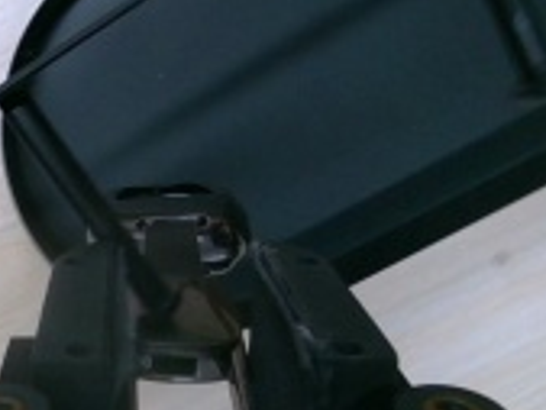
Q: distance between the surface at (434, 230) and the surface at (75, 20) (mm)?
166 millimetres

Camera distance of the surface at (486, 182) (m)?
0.307 metres

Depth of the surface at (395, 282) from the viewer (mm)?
314 millimetres

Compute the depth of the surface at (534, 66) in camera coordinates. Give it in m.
0.113 metres

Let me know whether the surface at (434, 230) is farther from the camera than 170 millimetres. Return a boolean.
true

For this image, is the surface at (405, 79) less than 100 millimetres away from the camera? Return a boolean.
false

